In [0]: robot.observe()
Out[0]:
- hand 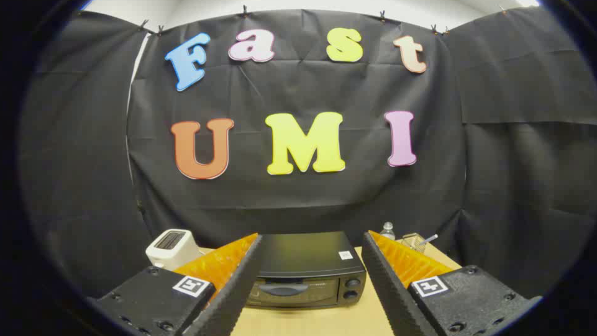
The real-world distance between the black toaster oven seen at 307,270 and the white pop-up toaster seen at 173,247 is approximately 17.0 inches.
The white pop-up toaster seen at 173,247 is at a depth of 20.0 inches.
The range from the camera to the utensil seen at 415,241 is 26.3 inches.
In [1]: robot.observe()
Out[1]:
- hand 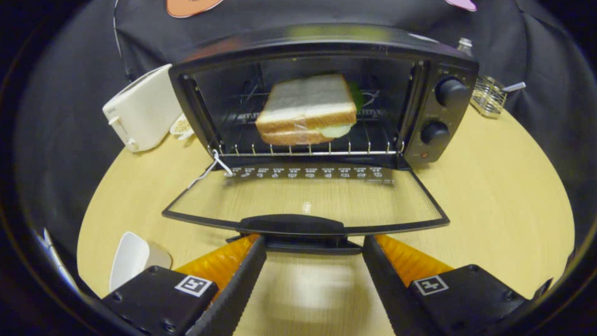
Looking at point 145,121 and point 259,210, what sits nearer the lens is point 259,210.
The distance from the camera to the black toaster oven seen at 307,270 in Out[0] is 15.9 inches.
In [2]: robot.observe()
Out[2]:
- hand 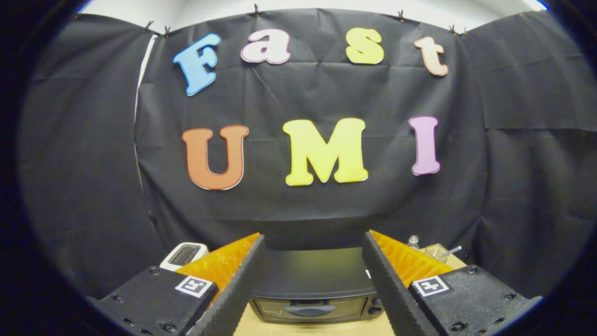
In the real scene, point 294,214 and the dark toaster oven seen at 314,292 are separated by 18.2 inches, point to point.
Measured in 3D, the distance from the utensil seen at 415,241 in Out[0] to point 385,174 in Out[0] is 15.0 inches.
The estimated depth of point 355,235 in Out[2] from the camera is 32.1 inches.
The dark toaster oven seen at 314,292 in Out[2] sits 14.3 inches from the camera.
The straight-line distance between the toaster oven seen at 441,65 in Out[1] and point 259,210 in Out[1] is 10.7 inches.
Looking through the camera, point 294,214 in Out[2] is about 32.1 inches away.
